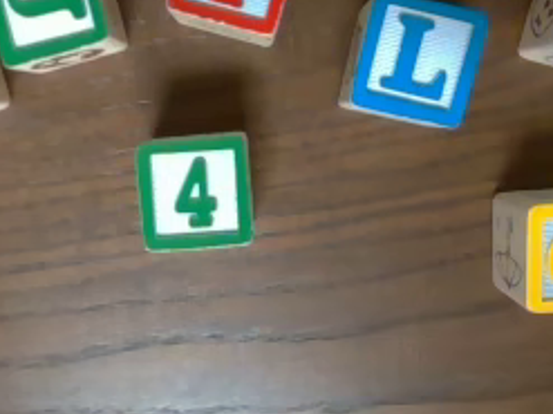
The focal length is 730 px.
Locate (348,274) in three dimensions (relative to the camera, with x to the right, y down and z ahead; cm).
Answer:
(2.2, 2.2, 23.2)

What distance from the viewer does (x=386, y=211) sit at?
0.230 metres

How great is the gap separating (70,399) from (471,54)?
16.2 cm

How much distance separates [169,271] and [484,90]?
0.365 feet

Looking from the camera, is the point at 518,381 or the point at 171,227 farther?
the point at 518,381

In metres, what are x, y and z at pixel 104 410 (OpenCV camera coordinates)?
(-0.058, 0.068, 0.236)

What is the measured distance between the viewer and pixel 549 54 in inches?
8.29

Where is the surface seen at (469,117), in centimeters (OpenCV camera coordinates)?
(5.7, -2.7, 22.7)

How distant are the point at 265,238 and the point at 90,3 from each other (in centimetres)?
8.7

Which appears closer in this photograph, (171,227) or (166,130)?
(171,227)

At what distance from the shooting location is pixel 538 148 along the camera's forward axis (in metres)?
0.229

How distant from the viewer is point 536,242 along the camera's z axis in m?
0.201

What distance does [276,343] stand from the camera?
234 mm

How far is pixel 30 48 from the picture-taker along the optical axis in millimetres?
191

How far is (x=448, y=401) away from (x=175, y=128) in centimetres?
12.5

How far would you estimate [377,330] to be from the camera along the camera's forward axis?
23.5 cm

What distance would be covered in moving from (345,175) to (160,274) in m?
0.066

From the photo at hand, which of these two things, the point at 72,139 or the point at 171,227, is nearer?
the point at 171,227

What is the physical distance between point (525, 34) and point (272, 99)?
0.075 metres

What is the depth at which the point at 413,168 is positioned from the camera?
229 mm

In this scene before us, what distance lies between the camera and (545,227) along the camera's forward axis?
0.658ft
